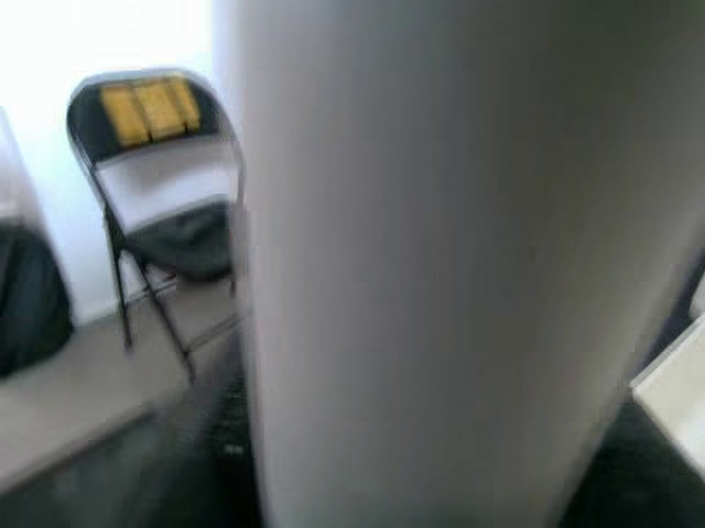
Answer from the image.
Q1. Pixel [604, 381]: more than 8 centimetres from the lens or not?
(A) No (B) Yes
A1. A

Q2. Pixel [397, 442]: more than 5 centimetres from the lens or not?
(A) Yes (B) No
A2. A

Q3. Pixel [468, 134]: more than 3 centimetres from the lens or not?
(A) Yes (B) No
A3. A

Q4. Pixel [399, 364]: more than 7 centimetres from the lens or not?
(A) Yes (B) No
A4. B

Q5. Pixel [629, 199]: more than 6 centimetres from the lens or not?
(A) Yes (B) No
A5. B

Q6. Pixel [304, 39]: more than 2 centimetres from the lens or not?
(A) No (B) Yes
A6. B

